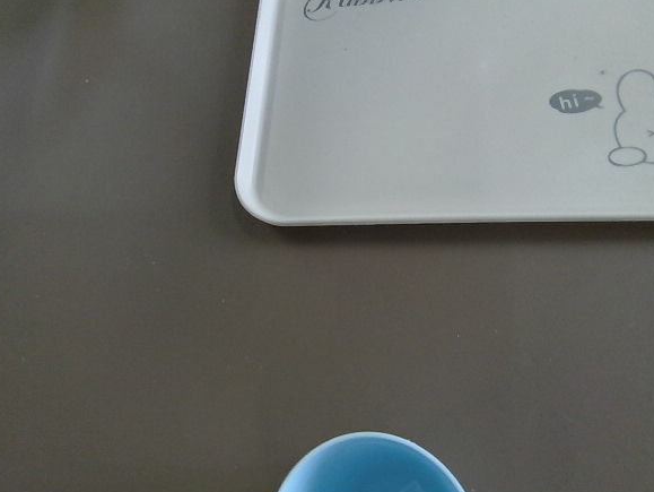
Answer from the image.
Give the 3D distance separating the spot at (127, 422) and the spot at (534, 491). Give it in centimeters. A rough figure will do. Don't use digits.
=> Twenty-two centimetres
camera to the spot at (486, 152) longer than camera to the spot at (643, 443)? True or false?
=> True
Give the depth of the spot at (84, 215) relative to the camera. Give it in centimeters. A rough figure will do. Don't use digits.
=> Thirty-six centimetres
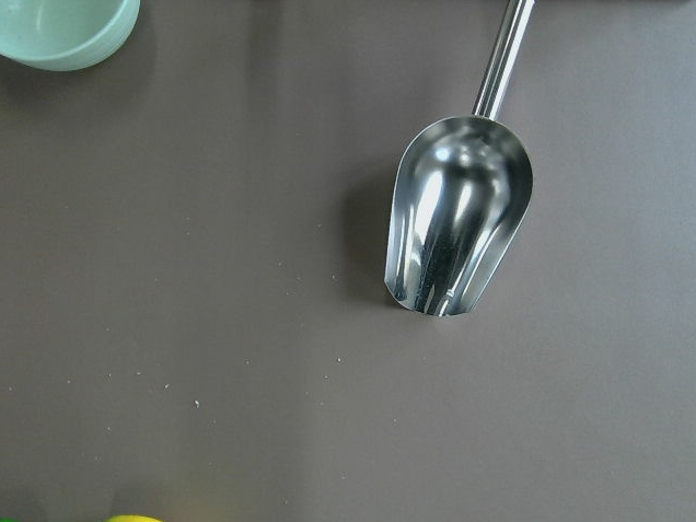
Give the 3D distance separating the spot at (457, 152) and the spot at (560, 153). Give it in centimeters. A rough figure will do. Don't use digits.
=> Nine centimetres
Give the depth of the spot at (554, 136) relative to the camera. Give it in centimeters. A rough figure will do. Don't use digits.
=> Forty centimetres
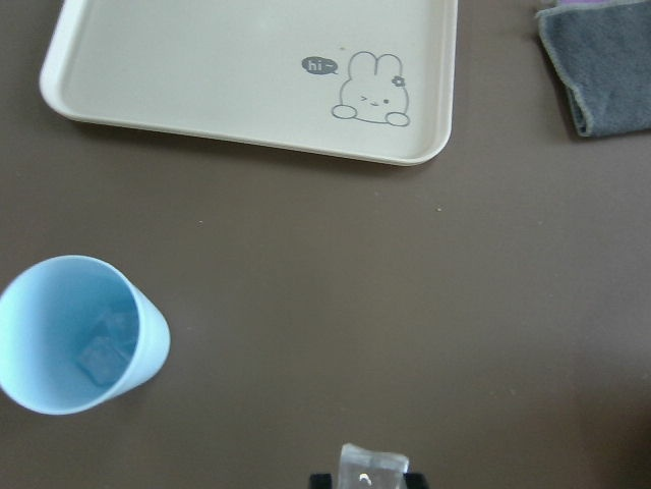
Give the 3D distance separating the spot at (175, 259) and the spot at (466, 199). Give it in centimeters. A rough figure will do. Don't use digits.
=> Twenty-one centimetres
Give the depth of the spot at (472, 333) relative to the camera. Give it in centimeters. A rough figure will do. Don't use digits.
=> Thirty-two centimetres
